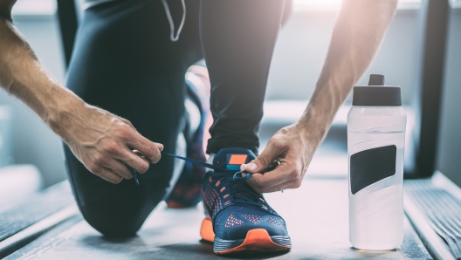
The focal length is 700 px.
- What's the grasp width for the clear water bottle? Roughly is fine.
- 8 centimeters
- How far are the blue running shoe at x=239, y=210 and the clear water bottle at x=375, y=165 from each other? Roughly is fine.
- 21 centimeters
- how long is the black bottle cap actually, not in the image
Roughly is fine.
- 7 centimeters
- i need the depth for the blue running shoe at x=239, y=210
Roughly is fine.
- 102 centimeters
